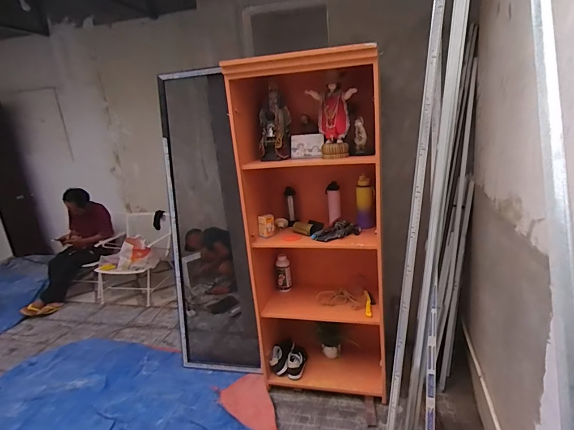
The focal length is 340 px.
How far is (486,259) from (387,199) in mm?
717

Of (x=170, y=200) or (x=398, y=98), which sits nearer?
(x=398, y=98)

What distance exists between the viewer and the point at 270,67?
4.815 ft

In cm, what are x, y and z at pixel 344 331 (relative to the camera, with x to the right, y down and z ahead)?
(34.8, 69.7, 203.0)

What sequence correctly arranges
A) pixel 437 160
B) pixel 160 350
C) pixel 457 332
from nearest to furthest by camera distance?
pixel 437 160 → pixel 457 332 → pixel 160 350

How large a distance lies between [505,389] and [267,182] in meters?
1.474

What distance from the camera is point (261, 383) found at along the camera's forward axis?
2.177 meters

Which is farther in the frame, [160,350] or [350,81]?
[160,350]

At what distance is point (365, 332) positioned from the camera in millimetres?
1905

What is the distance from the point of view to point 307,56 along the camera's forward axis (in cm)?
143.0

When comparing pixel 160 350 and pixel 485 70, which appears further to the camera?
pixel 160 350

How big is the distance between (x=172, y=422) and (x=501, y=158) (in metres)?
2.180

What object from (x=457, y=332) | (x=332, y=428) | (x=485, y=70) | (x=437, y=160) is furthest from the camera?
(x=457, y=332)

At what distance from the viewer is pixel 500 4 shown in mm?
1346

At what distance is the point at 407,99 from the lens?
1.935 m

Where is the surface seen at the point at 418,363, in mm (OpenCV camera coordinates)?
(530, 597, 1342)

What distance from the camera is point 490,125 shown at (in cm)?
149.3

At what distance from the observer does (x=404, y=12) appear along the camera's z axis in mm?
1772

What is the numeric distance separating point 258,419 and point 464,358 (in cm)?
125.5

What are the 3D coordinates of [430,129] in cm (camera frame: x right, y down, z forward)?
(49.8, -29.7, 115.3)

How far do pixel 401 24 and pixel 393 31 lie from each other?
51mm

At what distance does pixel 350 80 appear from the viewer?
5.525 feet

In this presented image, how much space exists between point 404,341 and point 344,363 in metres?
0.791
